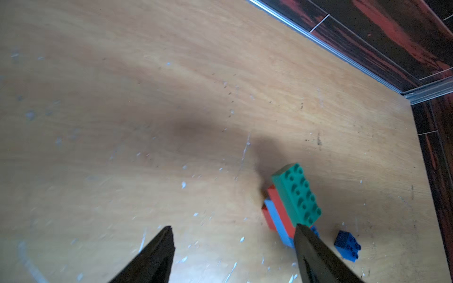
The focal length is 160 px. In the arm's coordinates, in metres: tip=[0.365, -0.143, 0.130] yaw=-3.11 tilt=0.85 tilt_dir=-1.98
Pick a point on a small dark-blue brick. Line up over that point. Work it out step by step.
Small dark-blue brick: pixel (347, 245)
Going straight down, the gripper lands at: (189, 211)
Gap right in the picture ≈ 0.268 m
Gap up in the picture ≈ -0.061 m
Picture right, in the arm's axes = (cos(yaw), sin(yaw)) = (cos(-3.11), sin(-3.11)) = (-1.000, -0.032)
Picture up, in the arm's axes = (-sin(yaw), cos(yaw)) = (0.032, -1.000)
Move = gap right · picture right + gap up · picture up = 0.268 · (-1.000, -0.032) + (-0.061) · (0.032, -1.000) = (-0.270, 0.052) m
New position = tip + move = (0.365, -0.143) + (-0.270, 0.052) = (0.095, -0.091) m
Distance to move = √((-0.270)² + 0.052²) = 0.275 m
Lined up before the move (within 0.02 m)? 0.275 ≥ 0.02, so no
